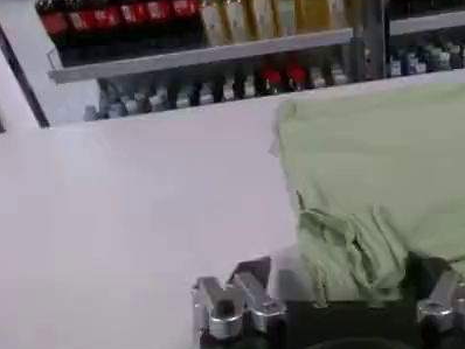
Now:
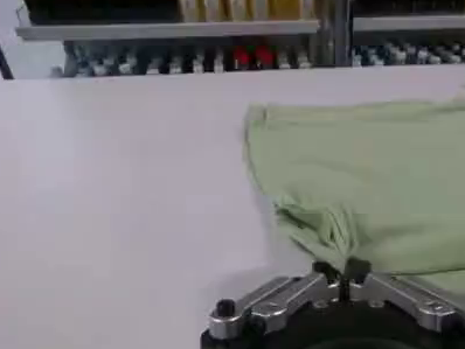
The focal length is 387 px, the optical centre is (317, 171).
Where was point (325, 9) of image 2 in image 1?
[357, 16]
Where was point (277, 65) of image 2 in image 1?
[310, 81]
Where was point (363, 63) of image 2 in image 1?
[403, 69]
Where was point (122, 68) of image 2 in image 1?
[152, 100]
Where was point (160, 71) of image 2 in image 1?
[190, 100]
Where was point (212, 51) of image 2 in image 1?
[241, 74]
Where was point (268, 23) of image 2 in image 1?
[297, 38]
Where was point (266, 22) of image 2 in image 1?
[296, 37]
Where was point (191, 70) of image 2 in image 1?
[221, 95]
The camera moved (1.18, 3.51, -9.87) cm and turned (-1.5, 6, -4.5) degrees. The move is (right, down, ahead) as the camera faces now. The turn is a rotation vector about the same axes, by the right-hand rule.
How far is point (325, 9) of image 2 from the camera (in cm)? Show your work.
Same point in image 1: (357, 16)
Lens distortion: small
Without the rotation = (357, 16) rotated by (1.5, -6, 4.5) degrees = (329, 7)
Shift in x = 329 - 325 = 4 px, too small to triangulate
Depth by eye ≈ 120.1 cm
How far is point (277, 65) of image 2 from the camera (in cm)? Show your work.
Same point in image 1: (310, 81)
Lens distortion: small
Without the rotation = (310, 81) rotated by (1.5, -6, 4.5) degrees = (277, 68)
Shift in y = 68 - 65 = 3 px, too small to triangulate
Depth by eye ≈ 134.3 cm
